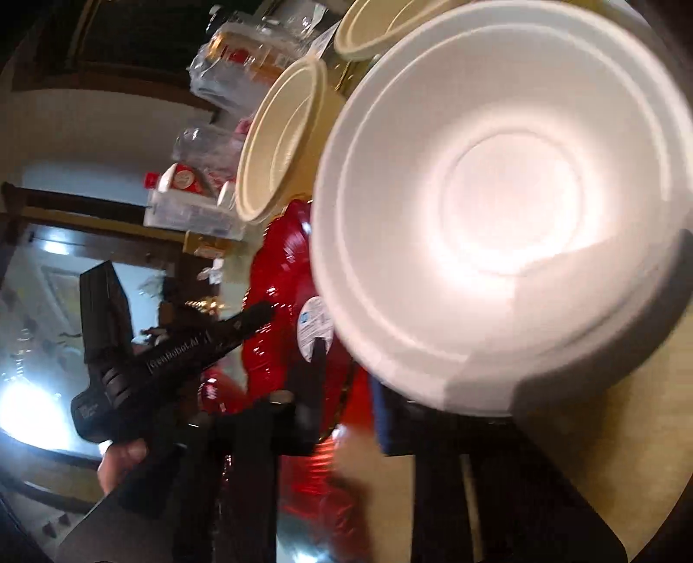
the empty white bowl near (498, 208) z-depth (mm): 85
the surface at (313, 140) camera depth (mm): 140
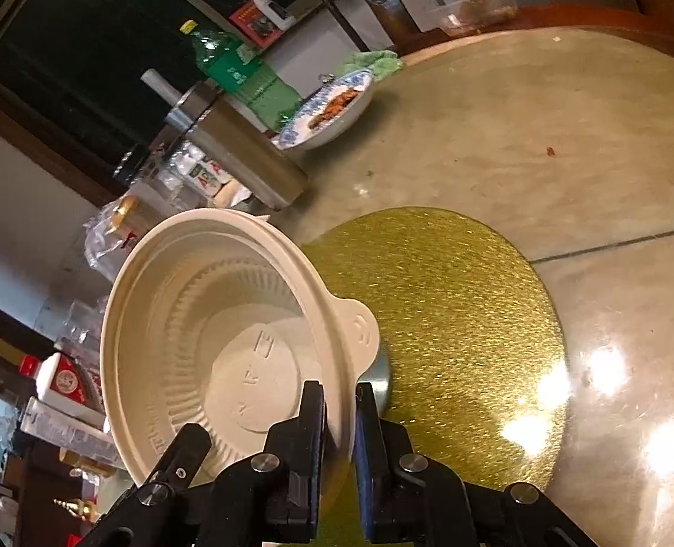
the surface at (507, 24) z-depth (mm): 416
the surface at (162, 494) camera depth (mm): 61
